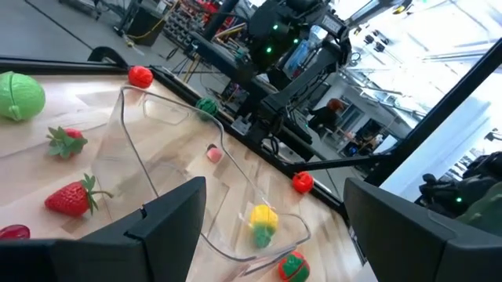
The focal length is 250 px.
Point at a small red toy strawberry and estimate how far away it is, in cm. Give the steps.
Pixel: (70, 202)
Edges: (68, 184), (86, 211)
Span in pixels = √((86 - 68)² + (211 - 184)²) = 32 px
True span ≈ 2.9 cm
Distance from the camera = focal length · true span / span in pixels = 250 · 2.9 / 32 = 22.7 cm
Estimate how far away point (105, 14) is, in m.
3.546
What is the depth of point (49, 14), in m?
2.536
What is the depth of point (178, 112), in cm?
48.2
